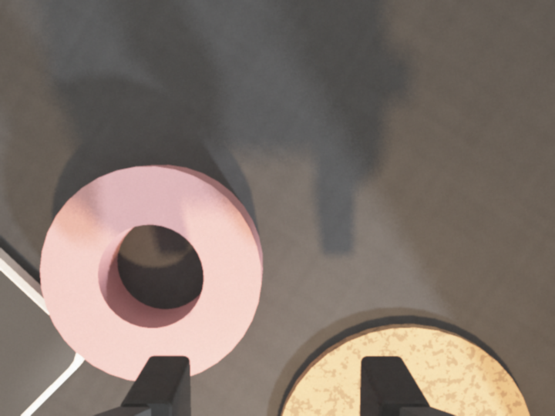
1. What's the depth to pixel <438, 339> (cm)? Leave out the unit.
17.2
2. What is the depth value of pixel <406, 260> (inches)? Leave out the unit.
6.8
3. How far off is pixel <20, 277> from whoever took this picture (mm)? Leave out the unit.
166
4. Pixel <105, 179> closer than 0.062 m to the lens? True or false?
False
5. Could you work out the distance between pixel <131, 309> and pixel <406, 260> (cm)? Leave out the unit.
9.3
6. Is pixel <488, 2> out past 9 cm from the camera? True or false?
True
